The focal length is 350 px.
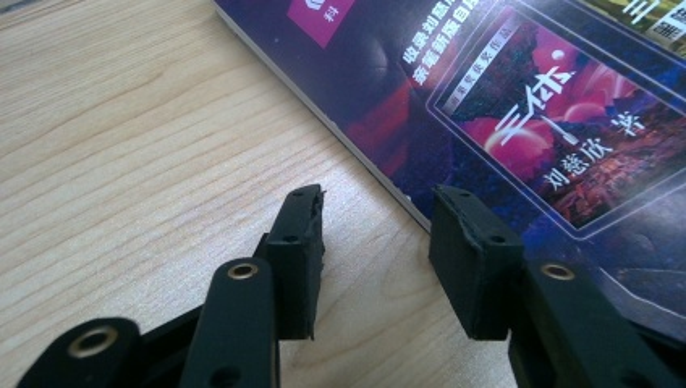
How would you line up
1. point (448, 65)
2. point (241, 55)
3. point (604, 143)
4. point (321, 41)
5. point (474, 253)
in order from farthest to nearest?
point (241, 55)
point (321, 41)
point (448, 65)
point (604, 143)
point (474, 253)

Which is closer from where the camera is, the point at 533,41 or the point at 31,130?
the point at 533,41

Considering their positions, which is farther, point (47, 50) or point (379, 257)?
point (47, 50)

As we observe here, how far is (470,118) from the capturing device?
0.109 m

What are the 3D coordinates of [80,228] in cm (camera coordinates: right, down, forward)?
(-8.5, 1.1, 11.2)

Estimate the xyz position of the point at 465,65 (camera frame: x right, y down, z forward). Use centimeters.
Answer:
(3.9, -4.1, 11.0)

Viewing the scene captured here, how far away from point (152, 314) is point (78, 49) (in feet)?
0.429

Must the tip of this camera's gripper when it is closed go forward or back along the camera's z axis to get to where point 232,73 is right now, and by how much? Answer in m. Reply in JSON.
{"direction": "forward", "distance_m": 0.037}

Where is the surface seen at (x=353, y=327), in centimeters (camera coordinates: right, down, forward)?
(0.3, 3.7, 9.9)

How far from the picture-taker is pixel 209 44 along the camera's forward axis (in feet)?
0.521

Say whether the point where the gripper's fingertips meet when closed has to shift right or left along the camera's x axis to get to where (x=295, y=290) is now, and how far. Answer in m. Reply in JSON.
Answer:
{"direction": "left", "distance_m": 0.020}

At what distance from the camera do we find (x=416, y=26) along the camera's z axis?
11.8 centimetres

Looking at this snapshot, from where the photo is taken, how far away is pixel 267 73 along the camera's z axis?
15.0 centimetres

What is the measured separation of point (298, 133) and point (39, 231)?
9.1 centimetres

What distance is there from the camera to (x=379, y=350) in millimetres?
96

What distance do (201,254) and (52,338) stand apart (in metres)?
0.043

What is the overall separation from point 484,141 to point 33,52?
191 mm

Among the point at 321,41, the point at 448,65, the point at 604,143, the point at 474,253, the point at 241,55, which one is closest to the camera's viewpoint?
the point at 474,253

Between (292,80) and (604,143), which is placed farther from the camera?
(292,80)

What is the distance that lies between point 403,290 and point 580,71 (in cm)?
7.8

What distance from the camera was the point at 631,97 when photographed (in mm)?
88

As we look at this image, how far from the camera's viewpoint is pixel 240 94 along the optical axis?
144 mm

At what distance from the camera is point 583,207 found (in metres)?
0.082

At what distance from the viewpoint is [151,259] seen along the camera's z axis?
108mm

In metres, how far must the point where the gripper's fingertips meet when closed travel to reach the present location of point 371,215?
0.005

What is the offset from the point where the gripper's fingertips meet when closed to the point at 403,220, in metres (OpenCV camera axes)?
(0.009, 0.002, 0.004)

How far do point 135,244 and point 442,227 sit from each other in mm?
93
